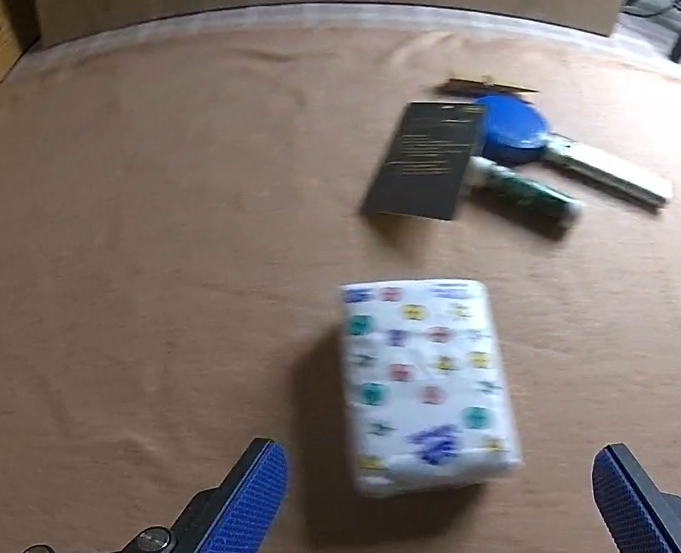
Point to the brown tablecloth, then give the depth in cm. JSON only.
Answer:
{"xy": [102, 272], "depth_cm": 20.8}

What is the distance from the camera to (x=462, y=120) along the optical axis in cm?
24.4

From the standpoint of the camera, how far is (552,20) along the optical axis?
0.356 meters

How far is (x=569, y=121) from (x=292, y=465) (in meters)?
0.267

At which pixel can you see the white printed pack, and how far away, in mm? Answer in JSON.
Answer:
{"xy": [431, 385], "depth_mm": 148}

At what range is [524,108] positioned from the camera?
254 mm

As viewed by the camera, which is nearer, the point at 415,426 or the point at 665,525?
the point at 665,525

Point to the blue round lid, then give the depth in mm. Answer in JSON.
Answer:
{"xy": [513, 126], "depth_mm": 242}

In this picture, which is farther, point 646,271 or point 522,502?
point 646,271

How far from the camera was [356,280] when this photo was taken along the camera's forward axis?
203 mm

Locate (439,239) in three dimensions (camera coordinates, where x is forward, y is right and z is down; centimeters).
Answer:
(21.5, 4.7, -1.8)

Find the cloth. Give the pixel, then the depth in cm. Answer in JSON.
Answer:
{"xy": [139, 257], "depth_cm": 21.1}

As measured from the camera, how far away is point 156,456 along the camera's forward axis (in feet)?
0.535

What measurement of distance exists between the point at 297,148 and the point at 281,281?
85 mm

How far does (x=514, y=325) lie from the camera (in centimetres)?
19.0

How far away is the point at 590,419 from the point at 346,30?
311 mm

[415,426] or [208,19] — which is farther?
[208,19]

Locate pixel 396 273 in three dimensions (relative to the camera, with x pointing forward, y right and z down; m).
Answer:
(0.205, 0.025, -0.001)

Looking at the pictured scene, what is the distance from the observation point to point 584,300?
7.74 inches

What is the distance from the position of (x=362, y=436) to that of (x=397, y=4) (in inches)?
14.34

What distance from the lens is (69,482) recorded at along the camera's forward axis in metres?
0.156
